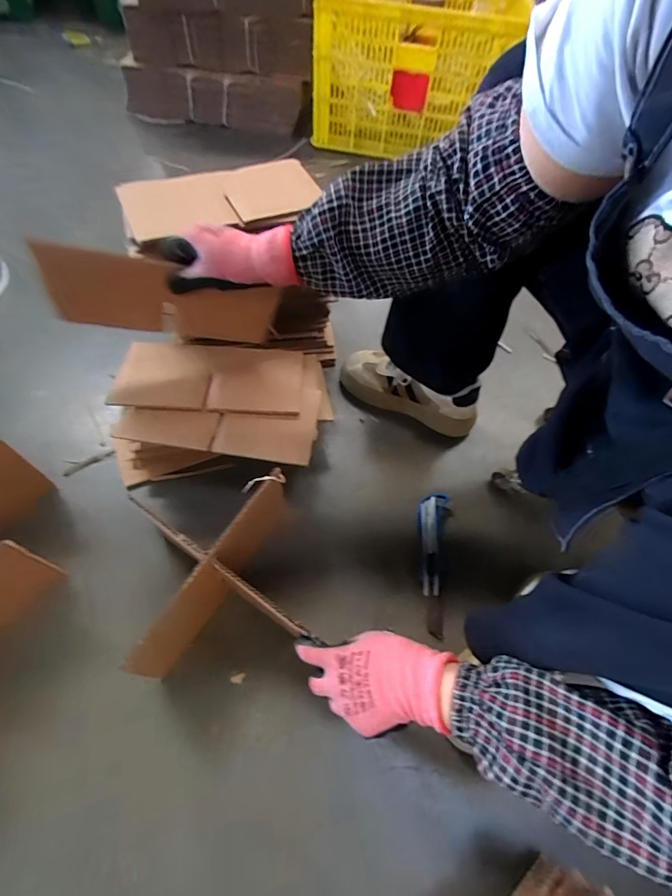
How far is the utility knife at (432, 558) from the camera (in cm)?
56.7
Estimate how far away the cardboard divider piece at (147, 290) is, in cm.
47.4
